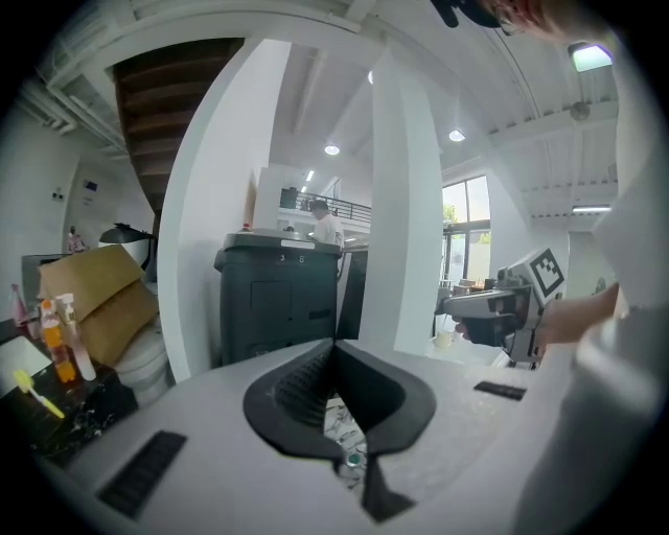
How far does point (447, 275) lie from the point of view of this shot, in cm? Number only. 527.7
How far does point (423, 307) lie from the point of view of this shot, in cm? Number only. 54.6
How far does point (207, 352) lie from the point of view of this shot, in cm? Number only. 65.2
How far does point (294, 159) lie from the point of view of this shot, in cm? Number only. 438.6
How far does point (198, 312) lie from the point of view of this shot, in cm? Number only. 60.1
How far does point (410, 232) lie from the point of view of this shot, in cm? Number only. 49.5
